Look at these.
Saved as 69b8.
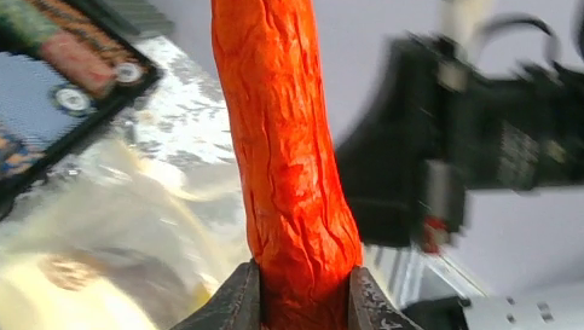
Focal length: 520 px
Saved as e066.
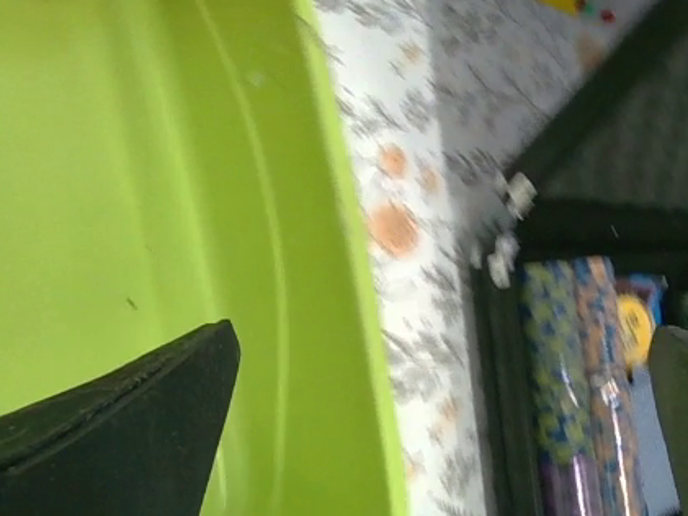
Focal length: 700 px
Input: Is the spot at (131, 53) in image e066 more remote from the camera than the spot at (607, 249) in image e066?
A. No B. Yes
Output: A
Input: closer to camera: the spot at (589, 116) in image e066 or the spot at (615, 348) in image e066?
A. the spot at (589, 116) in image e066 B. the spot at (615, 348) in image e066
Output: A
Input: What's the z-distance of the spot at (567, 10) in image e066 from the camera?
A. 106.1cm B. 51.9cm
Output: B
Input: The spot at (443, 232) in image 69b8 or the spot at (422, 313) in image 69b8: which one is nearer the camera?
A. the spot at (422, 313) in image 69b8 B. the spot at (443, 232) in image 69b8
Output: B
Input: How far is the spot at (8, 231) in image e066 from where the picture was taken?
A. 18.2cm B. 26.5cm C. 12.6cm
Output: B
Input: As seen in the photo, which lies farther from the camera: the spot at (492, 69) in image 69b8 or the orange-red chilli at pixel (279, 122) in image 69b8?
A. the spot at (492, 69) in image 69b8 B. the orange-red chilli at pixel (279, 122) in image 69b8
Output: A
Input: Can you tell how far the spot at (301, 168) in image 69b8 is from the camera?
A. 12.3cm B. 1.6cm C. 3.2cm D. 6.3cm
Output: A
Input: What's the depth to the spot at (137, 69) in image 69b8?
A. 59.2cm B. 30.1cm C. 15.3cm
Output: A
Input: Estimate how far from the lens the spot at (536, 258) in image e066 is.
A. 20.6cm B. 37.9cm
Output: B
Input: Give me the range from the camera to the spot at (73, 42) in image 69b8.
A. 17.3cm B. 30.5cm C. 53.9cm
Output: C
